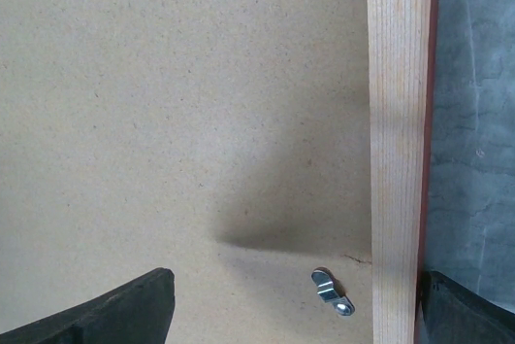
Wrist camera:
Input: What's the depth of the small metal clip seen at (330, 292) in this frame? (Unit: centimetres) Leave out the unit.
Output: 16.2
Input: Would you need to slide right to line up with the small metal clip seen at (330, 292)? (Y/N)
Output: Y
